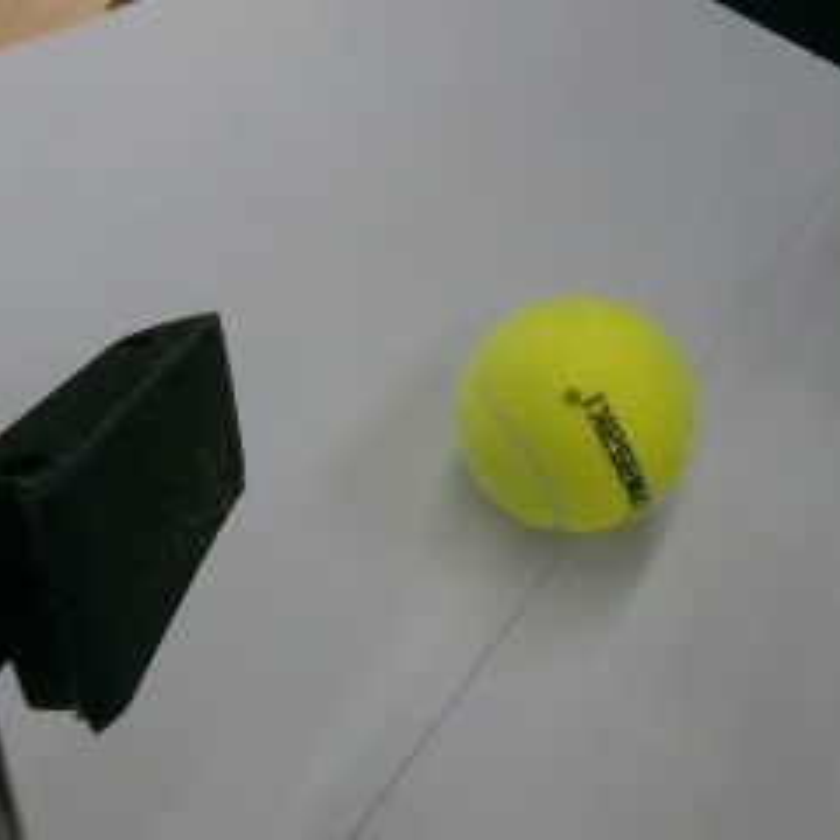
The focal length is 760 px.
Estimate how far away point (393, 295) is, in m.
0.271
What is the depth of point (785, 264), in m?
0.330
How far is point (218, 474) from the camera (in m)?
0.093
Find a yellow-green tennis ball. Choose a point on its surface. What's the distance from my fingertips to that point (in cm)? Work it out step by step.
Where the fingertips would meet: at (544, 387), depth ≈ 10.8 cm
Yellow-green tennis ball: at (575, 386), depth ≈ 18.5 cm
Forward = object depth − fingertip depth = 18.5 − 10.8 = 7.7 cm
Right of the fingertips ≈ 1.1 cm
Down from the fingertips ≈ -0.4 cm
Straight-line distance = √(forward² + right² + down²) = √(7.7² + 1.1² + (-0.4)²) = 7.8 cm
